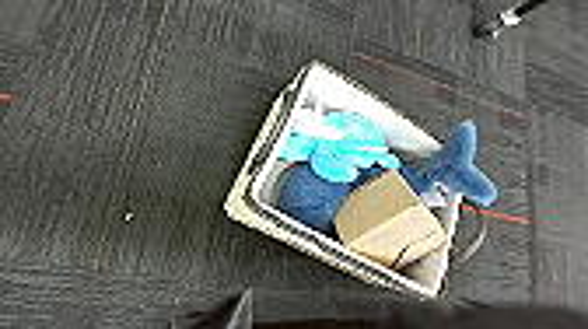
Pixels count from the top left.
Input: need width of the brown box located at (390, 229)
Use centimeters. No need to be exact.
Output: Looks like 12 centimeters.
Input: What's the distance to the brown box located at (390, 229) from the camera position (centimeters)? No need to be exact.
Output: Approximately 50 centimeters.
